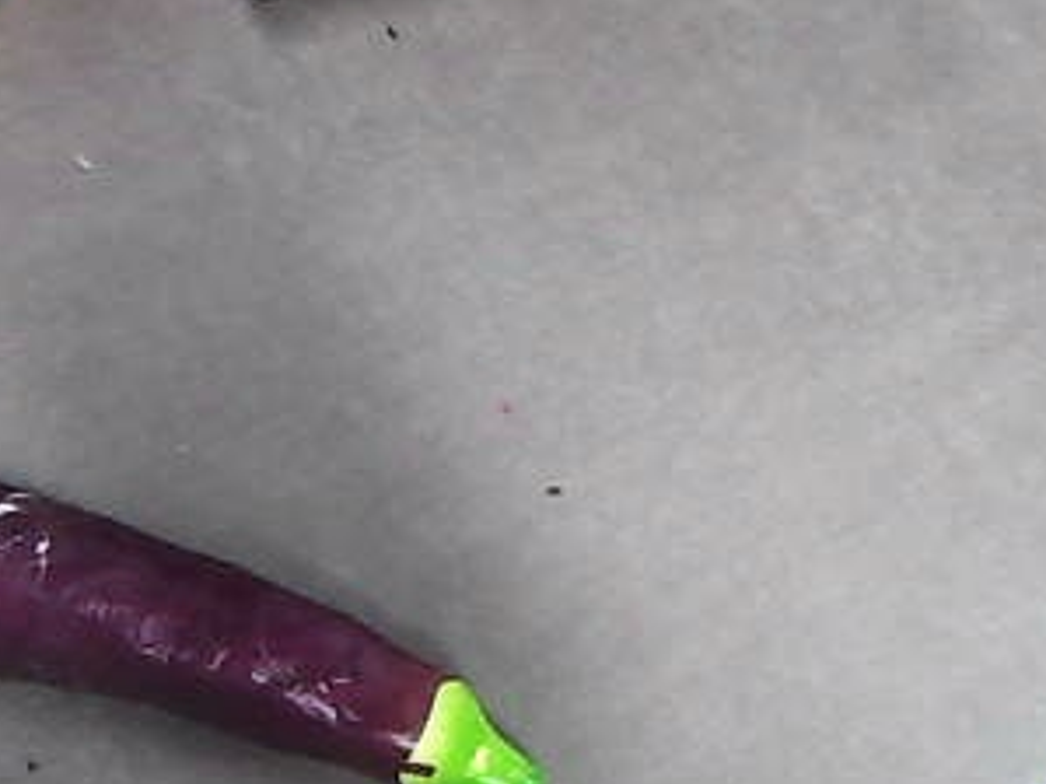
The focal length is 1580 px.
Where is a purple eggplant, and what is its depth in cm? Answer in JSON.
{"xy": [110, 614], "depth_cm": 31.7}
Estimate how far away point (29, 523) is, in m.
0.321
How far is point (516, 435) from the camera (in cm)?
38.7
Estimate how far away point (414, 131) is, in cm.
41.0
